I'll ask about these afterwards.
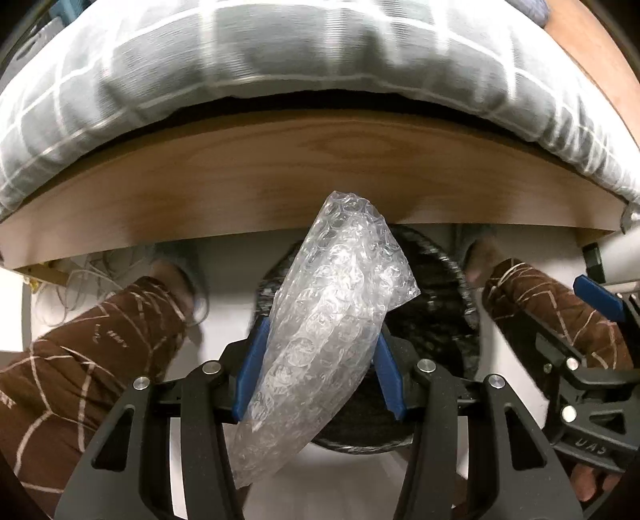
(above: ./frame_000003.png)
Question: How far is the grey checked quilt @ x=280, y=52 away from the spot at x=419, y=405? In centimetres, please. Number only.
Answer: 13.0

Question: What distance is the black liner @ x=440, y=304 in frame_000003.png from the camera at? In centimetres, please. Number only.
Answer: 31.1

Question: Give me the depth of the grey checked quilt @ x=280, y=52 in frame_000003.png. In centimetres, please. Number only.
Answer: 6.7

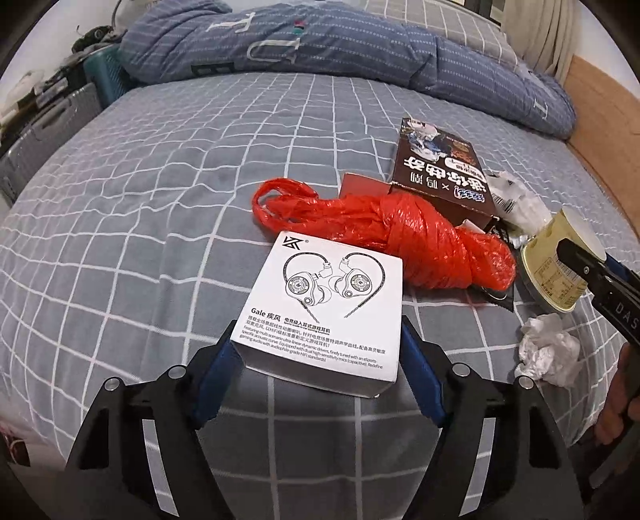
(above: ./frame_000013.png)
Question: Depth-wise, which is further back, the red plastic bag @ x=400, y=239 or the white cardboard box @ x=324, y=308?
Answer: red plastic bag

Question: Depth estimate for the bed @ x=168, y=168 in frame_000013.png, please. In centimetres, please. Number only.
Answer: 22.5

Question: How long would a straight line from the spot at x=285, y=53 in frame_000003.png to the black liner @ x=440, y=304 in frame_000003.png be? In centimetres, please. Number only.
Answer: 33.5

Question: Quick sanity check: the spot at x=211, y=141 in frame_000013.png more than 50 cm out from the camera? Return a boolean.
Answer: false

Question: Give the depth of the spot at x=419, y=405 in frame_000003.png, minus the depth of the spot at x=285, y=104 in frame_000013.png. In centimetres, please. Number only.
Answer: -30.5

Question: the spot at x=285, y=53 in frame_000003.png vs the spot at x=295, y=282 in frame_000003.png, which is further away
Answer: spot at x=295, y=282 in frame_000003.png

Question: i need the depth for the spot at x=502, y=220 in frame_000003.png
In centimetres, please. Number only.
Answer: 29.3

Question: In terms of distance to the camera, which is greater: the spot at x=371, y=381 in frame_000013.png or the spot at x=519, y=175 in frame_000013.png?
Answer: spot at x=519, y=175 in frame_000013.png

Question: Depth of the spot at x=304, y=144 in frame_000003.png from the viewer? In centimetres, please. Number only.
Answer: 14.6

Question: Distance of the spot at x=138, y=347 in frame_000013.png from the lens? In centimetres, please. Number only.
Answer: 11.9

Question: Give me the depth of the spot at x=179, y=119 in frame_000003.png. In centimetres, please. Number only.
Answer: 11.0

